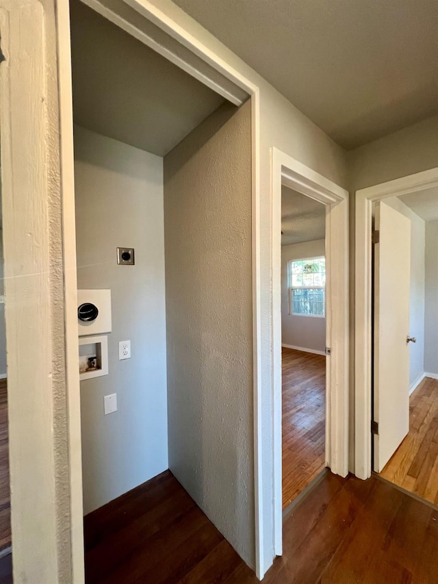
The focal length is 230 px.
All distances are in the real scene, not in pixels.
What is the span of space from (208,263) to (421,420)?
2863mm

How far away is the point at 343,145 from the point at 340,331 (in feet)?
4.32

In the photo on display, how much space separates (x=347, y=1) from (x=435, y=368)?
14.4 ft

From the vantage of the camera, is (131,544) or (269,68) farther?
(131,544)

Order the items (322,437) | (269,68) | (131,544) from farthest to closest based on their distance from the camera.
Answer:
(322,437), (131,544), (269,68)

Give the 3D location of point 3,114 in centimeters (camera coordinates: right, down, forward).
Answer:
(-47, -38, 49)

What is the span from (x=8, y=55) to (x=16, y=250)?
16.4 inches

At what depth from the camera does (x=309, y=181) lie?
4.39 feet

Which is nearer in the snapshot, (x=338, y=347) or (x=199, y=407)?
(x=199, y=407)

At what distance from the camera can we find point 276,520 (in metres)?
1.12

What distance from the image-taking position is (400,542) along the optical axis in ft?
4.02

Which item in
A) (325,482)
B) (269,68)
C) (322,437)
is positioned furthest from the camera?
(322,437)

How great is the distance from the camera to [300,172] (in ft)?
4.10

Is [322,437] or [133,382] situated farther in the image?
[322,437]

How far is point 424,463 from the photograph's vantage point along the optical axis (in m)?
1.77

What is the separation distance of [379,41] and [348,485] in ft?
8.08

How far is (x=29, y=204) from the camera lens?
1.67 feet

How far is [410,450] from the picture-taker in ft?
6.30

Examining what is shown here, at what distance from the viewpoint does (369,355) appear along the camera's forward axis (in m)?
1.62

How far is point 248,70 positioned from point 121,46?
0.52m

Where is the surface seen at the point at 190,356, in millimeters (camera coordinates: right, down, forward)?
(-182, 411, 1448)

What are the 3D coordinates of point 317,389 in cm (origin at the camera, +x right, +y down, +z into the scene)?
(136, 135, 313)

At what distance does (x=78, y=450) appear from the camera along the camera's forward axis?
1.82ft
